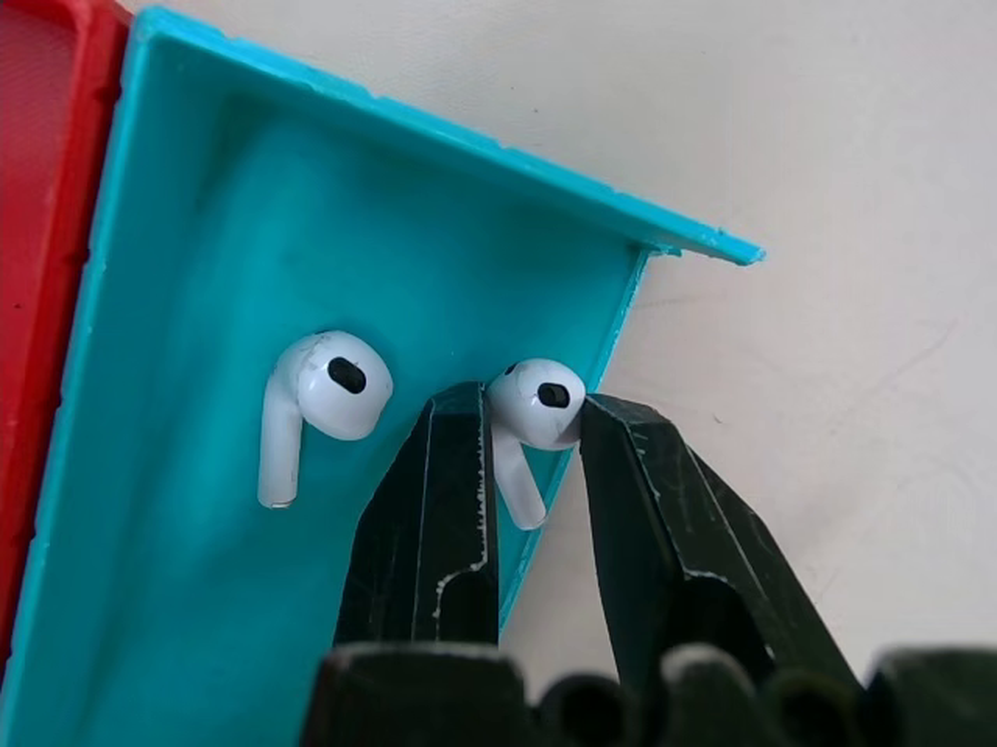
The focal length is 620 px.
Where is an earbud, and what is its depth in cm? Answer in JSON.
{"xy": [331, 382], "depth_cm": 9.3}
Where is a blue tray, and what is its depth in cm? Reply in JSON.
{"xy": [282, 203], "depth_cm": 9.2}
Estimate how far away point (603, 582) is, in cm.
8.3
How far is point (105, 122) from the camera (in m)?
0.06
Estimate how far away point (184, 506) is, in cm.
10.1
